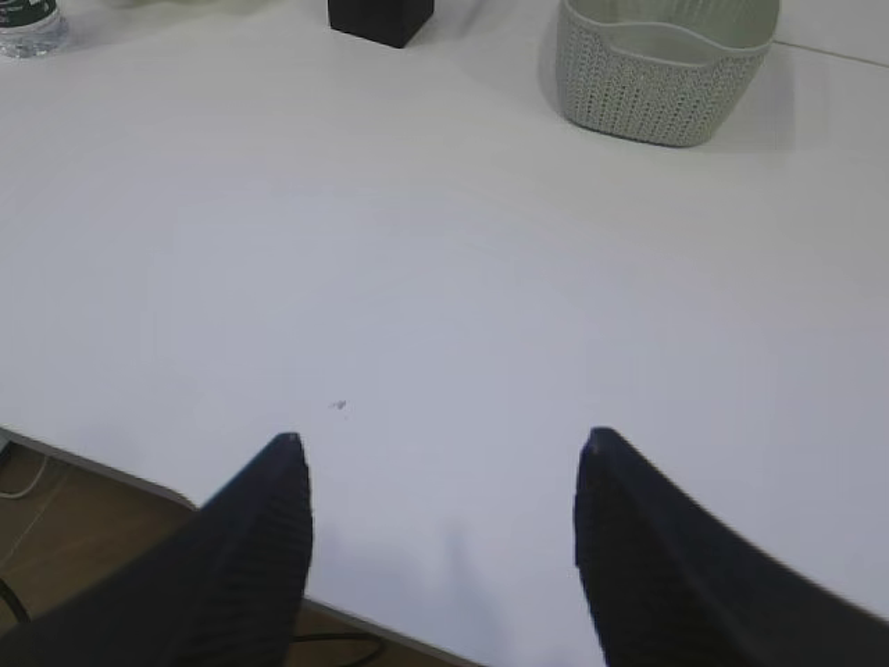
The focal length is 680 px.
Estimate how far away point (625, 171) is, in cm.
50.9
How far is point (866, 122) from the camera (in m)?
0.56
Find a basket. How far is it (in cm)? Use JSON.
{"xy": [653, 70], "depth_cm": 47.4}
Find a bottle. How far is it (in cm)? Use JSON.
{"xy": [32, 24], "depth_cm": 54.5}
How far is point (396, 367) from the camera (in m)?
0.39
